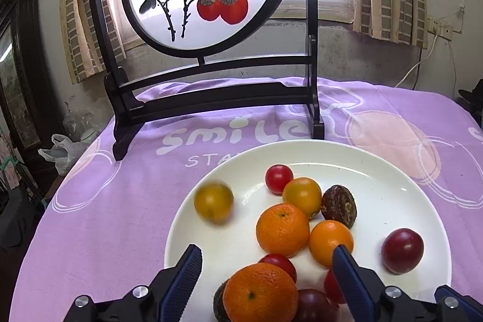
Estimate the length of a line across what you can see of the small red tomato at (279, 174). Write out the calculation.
True size ≈ 3.0 cm
Opposite edges: (269, 189), (286, 165)
Apparent size = √((286 − 269)² + (189 − 165)²) = 29 px
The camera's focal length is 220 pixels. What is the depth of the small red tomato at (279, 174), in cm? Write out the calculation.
Distance = focal length × true size / apparent size = 220 × 3.0 / 29 = 22.8 cm
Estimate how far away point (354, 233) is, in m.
0.20
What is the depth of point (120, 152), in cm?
32.3
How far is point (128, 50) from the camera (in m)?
0.71
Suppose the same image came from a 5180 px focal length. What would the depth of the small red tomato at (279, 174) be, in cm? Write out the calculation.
Distance = focal length × true size / apparent size = 5180 × 3.0 / 29 = 535.9 cm
